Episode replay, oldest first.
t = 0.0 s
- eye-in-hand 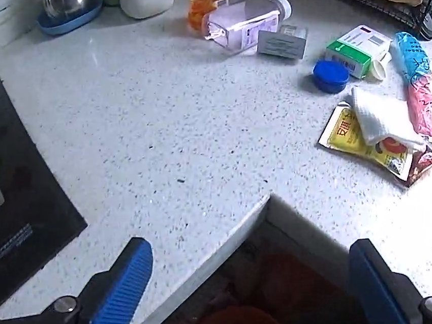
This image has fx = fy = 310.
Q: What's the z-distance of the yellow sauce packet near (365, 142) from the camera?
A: 31.0 cm
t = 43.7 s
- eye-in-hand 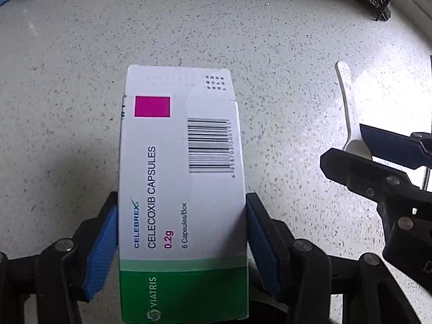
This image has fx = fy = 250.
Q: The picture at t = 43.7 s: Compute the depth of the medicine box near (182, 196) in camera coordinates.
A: 10.1 cm
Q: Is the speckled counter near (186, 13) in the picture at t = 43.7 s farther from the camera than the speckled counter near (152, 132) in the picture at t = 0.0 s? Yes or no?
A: No
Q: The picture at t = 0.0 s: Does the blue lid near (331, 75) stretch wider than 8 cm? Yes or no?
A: No
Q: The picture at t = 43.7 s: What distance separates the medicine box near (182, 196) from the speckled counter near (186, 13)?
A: 23.0 cm
